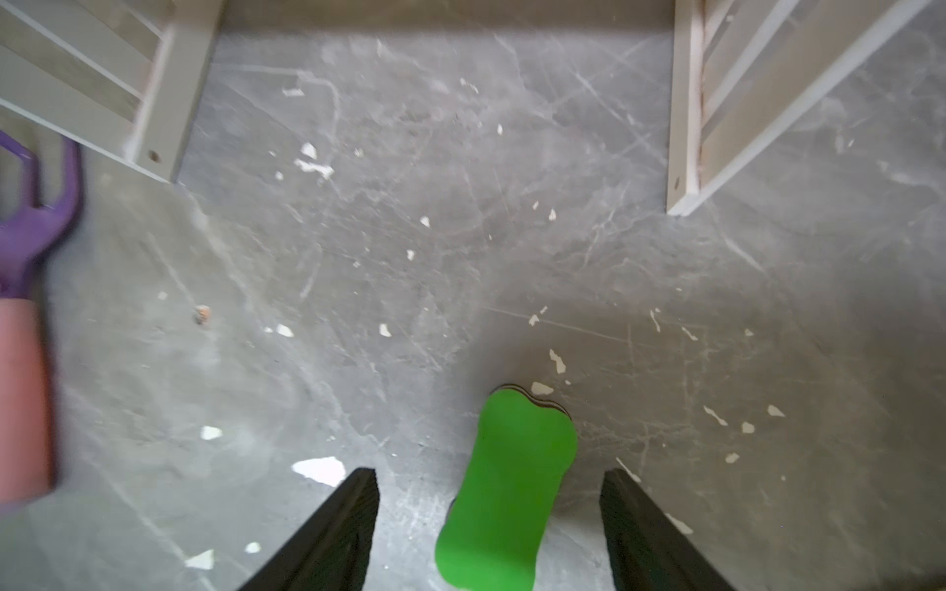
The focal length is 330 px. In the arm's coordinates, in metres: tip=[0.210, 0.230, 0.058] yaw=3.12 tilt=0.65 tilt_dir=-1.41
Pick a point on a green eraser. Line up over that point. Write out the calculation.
Green eraser: at (527, 438)
Where the gripper would land: (497, 453)
Error right in the picture ~ 0.012 m
Error up in the picture ~ 0.005 m
Picture right, in the arm's axes = (cos(yaw), sin(yaw)) = (cos(3.12), sin(3.12)) = (-1.000, 0.022)
Picture up, in the arm's axes = (-sin(yaw), cos(yaw)) = (-0.022, -1.000)
Move = error right * picture right + error up * picture up = 0.012 * (-1.000, 0.022) + 0.005 * (-0.022, -1.000) = (-0.012, -0.005) m
Goal = tip + move = (0.210, 0.230) + (-0.012, -0.005) = (0.198, 0.225) m
Length of the move = sqrt((-0.012)**2 + (-0.005)**2) = 0.013 m
Lined up before moving (within 0.02 m)? 0.013 < 0.02, so yes
